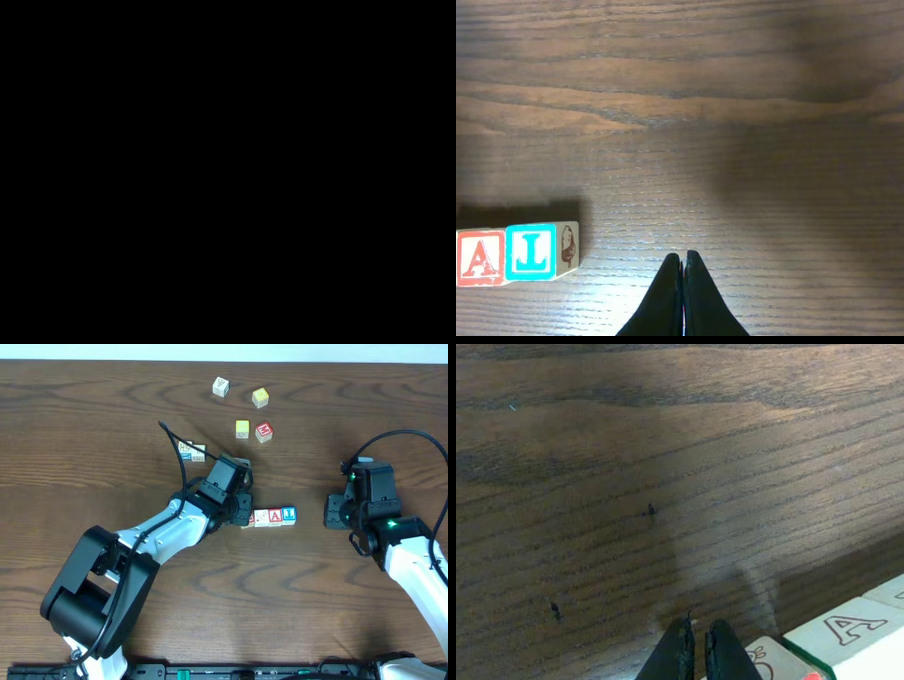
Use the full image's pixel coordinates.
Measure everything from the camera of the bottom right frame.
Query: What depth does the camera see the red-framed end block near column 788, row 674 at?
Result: 9.7cm
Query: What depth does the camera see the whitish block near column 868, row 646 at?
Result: 9.7cm
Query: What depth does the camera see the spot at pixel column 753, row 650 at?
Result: 11.6cm
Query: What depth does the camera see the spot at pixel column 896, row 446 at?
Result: 13.3cm
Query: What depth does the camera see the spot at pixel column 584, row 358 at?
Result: 11.3cm
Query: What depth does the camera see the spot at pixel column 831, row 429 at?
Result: 12.8cm
